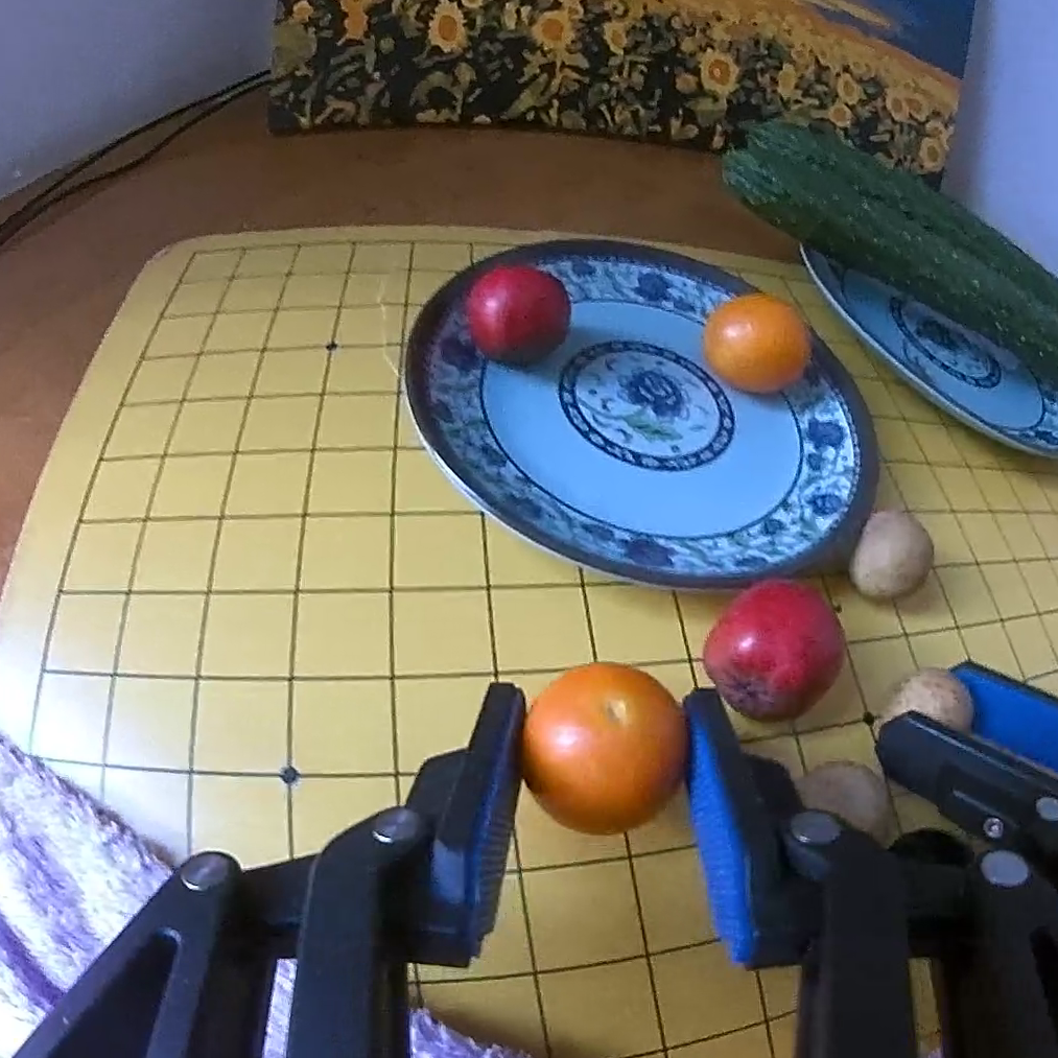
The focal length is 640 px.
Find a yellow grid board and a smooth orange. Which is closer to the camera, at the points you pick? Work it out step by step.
Yellow grid board: pixel (255, 611), depth ≈ 13.7 cm
Smooth orange: pixel (603, 733), depth ≈ 10.0 cm
Compare the depths: 10.0 < 13.7
Closer: smooth orange
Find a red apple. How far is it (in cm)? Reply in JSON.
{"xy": [777, 644], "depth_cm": 12.9}
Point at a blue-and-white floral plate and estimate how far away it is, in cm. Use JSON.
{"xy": [614, 451], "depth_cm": 18.2}
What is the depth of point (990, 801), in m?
0.109
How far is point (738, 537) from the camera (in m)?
0.172
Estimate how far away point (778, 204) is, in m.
0.235
